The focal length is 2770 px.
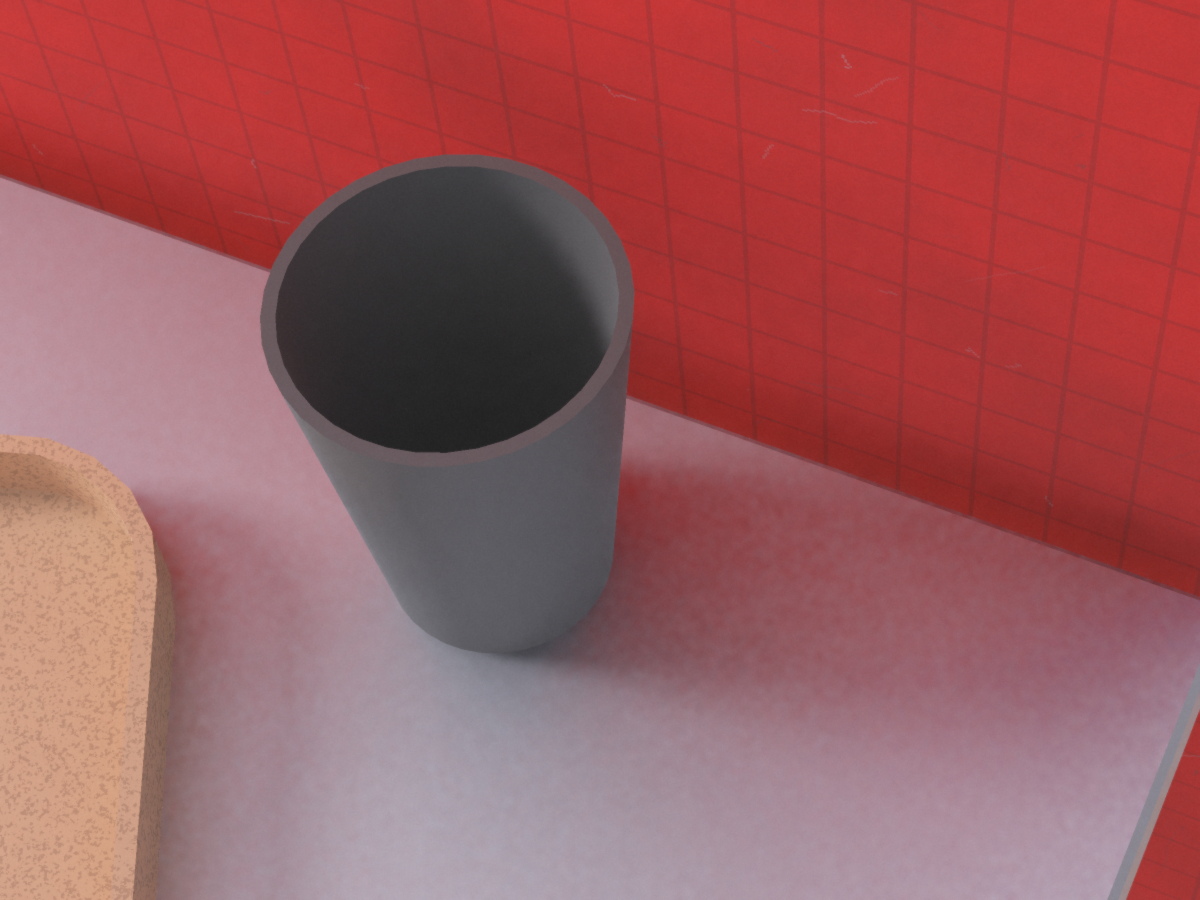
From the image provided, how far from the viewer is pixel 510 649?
60.3cm

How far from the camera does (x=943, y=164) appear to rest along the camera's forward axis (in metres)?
0.539

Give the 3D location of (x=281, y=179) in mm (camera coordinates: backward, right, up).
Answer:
(-658, -76, 64)

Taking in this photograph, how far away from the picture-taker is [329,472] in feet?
1.792

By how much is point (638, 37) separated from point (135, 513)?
0.514 feet

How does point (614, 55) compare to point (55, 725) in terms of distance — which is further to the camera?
point (55, 725)

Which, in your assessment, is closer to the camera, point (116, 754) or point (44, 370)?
point (116, 754)

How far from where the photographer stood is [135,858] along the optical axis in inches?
22.21

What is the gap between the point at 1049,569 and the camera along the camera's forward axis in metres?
0.605

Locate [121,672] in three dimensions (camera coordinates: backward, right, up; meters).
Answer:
(-0.605, -0.105, -0.049)

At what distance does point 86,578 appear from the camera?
2.028 ft

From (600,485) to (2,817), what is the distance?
0.149 meters

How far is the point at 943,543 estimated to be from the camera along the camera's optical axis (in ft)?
2.002

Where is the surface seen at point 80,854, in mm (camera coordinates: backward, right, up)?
(-584, -110, -85)

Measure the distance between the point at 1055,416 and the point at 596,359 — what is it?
10.2 cm

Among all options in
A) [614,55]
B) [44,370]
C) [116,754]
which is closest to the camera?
[614,55]

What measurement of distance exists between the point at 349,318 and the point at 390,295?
0.011 m

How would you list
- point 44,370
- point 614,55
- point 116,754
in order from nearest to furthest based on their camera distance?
point 614,55 → point 116,754 → point 44,370

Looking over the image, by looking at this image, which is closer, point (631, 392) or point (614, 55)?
point (614, 55)

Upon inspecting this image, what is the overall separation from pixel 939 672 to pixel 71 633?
7.50 inches

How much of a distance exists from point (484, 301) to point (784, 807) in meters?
0.124

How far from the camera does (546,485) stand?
0.535m

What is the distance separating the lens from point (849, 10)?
0.512 metres
